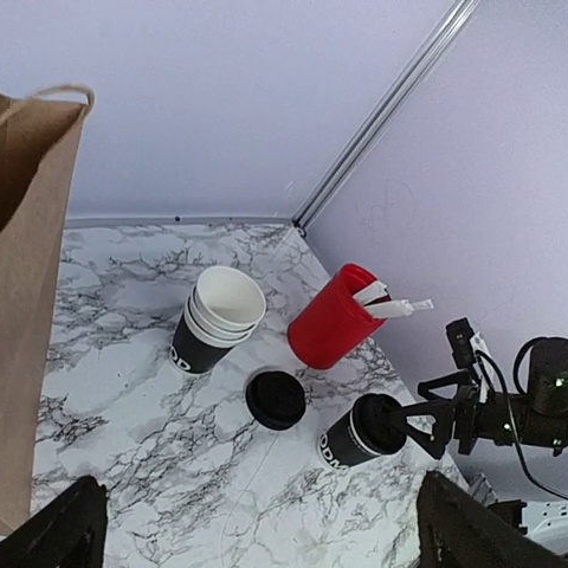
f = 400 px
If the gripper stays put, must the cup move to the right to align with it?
No.
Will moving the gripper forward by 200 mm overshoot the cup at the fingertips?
No.
